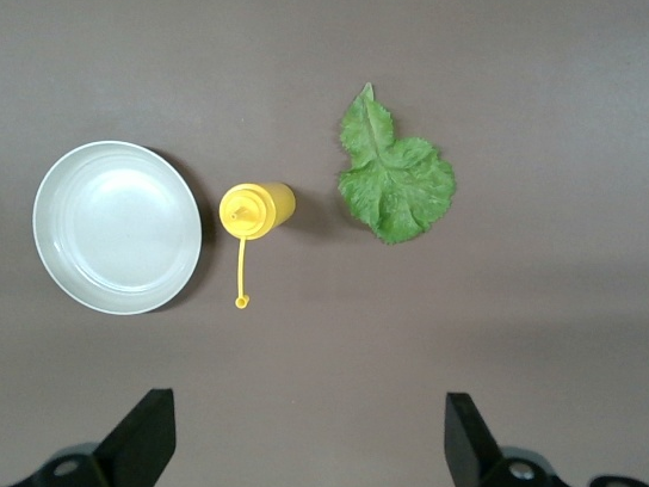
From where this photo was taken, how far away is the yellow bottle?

About 14.8 in

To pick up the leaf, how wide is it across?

About 5.6 in

